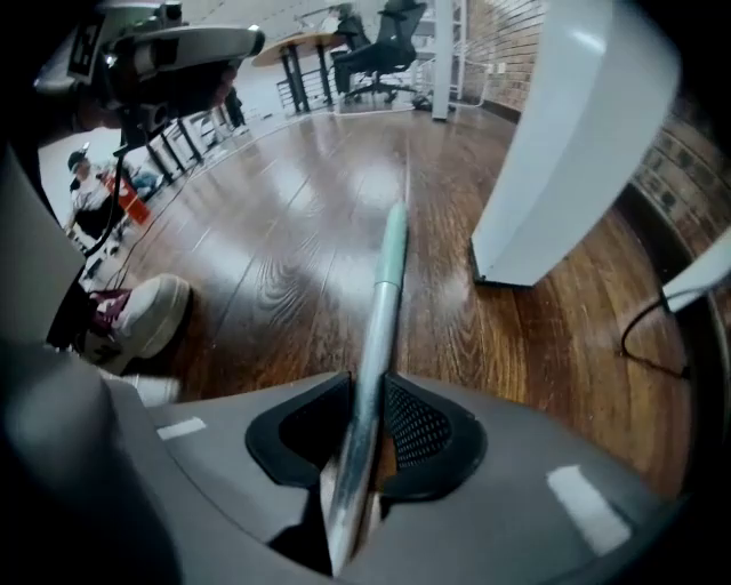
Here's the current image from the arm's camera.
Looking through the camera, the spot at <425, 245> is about 6.2 inches away.
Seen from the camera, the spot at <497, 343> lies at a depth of 4.2 inches.
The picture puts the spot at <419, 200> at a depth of 7.7 inches.
